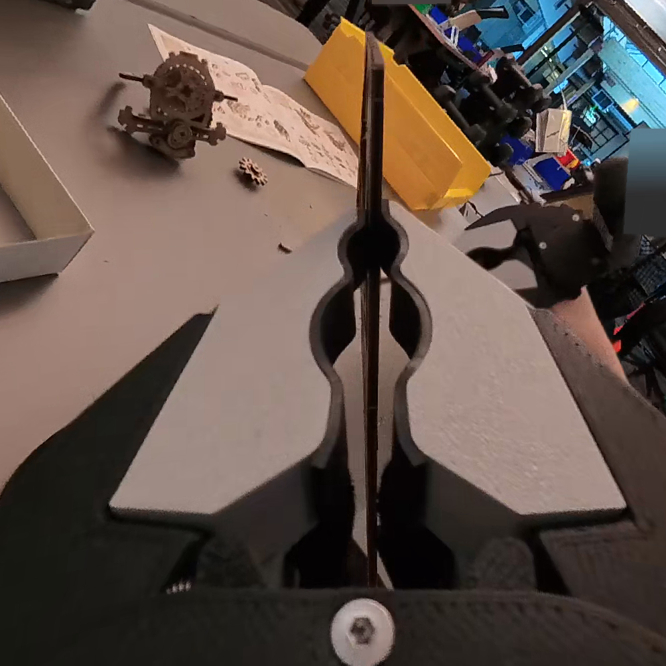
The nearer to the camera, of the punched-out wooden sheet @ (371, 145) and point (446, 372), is point (446, 372).
